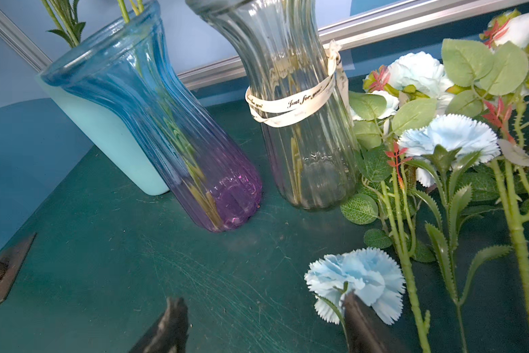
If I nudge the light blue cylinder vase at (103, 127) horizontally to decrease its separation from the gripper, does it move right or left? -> Right.
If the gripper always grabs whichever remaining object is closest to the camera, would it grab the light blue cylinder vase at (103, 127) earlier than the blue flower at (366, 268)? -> No.
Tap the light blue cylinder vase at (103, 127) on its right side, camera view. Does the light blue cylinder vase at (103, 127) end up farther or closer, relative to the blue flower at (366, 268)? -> Farther.
